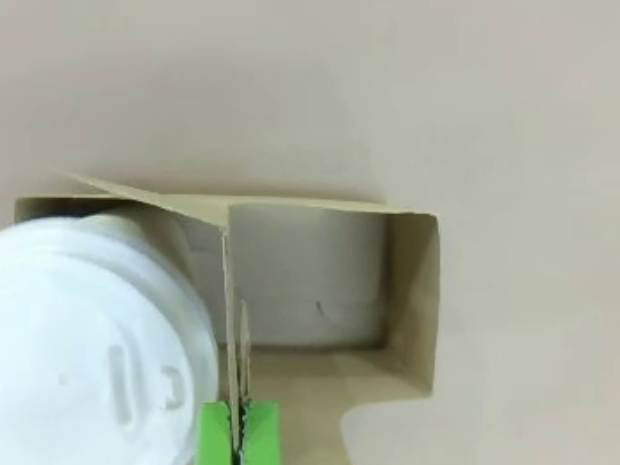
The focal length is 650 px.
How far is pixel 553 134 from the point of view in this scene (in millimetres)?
371

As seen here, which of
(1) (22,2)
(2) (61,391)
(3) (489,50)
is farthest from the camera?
(3) (489,50)

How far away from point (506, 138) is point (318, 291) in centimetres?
14.3

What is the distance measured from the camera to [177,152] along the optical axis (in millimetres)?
345

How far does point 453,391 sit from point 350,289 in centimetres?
9.0

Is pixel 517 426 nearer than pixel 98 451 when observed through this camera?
No

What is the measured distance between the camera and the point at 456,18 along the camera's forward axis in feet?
1.177

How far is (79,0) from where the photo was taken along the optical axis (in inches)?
13.06

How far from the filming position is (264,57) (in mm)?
347

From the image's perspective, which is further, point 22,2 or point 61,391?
point 22,2

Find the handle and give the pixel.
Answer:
(234,326)

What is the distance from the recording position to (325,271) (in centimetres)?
35.9

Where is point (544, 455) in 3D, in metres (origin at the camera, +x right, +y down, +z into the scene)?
(0.156, 0.141, 0.385)

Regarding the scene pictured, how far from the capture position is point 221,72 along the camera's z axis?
0.345 m

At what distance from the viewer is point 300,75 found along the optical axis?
13.79 inches

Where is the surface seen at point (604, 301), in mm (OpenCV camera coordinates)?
(189, 41, 382)

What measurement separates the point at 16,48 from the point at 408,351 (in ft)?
0.911

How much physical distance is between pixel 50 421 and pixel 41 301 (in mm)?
35
